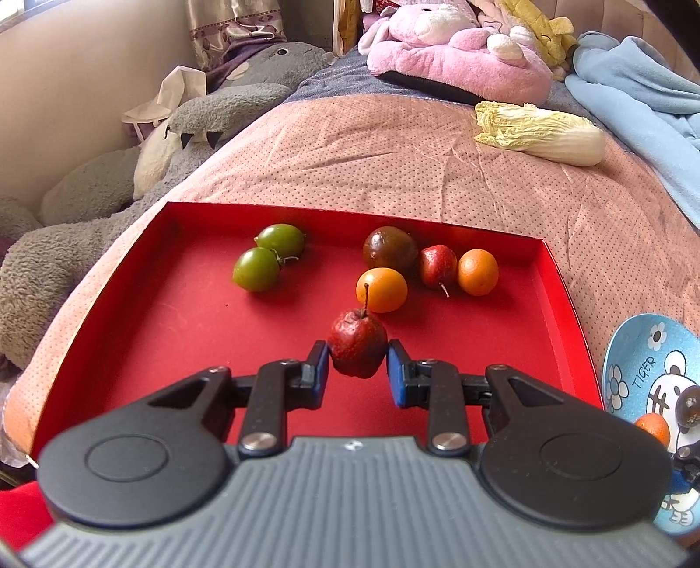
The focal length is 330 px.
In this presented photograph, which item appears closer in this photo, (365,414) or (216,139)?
(365,414)

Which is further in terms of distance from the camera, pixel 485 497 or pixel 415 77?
pixel 415 77

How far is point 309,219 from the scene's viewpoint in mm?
253

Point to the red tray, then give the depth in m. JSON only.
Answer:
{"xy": [175, 332], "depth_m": 0.199}

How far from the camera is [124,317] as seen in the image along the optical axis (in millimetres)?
197

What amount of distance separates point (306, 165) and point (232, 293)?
0.17 m

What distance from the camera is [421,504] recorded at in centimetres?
4.4

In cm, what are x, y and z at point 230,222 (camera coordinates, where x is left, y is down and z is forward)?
(10.5, -4.0, 25.9)

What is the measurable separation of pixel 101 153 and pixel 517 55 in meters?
1.25

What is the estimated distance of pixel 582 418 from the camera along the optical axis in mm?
57

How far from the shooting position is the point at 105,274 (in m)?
0.24

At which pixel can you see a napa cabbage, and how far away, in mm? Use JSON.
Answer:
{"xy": [538, 133], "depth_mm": 373}

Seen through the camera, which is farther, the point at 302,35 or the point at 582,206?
the point at 302,35

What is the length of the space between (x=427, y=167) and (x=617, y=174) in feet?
1.12

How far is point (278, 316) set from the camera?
0.710ft

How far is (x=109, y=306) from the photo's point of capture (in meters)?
0.18

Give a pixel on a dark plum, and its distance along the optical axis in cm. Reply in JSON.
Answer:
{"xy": [390, 248], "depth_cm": 22.6}

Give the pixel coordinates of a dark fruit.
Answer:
(689, 407)

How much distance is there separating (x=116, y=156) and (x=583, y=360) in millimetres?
1152

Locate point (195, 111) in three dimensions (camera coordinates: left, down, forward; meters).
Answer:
(0.395, -0.391, 0.670)

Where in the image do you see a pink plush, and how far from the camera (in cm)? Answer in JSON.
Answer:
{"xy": [460, 61], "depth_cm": 44.9}

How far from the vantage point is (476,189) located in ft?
1.09

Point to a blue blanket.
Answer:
[643, 92]
